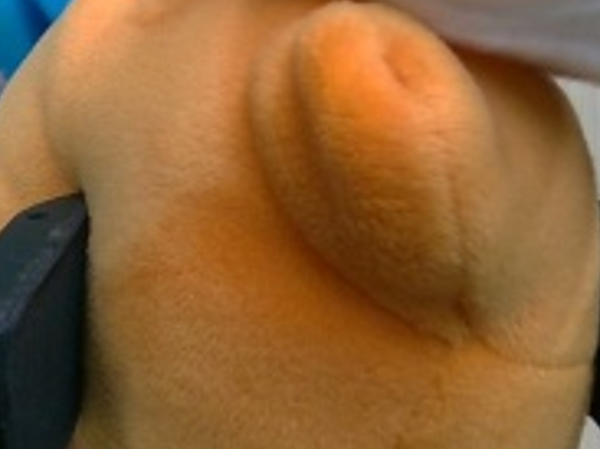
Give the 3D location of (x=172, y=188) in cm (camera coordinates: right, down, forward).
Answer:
(-1.4, -0.4, 7.6)

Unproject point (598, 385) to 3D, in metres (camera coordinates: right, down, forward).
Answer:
(0.037, 0.020, 0.090)

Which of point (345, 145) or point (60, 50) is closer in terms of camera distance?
point (345, 145)

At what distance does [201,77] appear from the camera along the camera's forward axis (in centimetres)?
7.7

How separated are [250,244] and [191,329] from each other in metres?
0.011

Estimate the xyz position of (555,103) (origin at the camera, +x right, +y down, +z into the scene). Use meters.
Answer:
(0.028, -0.013, 0.079)

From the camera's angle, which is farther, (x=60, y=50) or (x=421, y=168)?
(x=60, y=50)

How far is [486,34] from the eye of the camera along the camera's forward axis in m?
0.075

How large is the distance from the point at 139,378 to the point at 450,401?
0.106 feet

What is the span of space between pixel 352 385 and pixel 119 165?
0.035 meters

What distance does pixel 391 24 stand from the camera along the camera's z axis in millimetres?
69

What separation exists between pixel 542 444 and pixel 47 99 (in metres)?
0.071

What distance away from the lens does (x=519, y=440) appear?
0.073 m

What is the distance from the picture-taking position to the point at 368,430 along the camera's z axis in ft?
0.234

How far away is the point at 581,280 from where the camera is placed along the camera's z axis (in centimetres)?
7.9

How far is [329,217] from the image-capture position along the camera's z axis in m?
0.069

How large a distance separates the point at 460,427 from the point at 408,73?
35mm

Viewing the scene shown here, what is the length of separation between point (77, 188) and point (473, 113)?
0.050 metres

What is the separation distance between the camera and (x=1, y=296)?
6.6cm

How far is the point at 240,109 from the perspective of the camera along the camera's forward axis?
0.074 metres
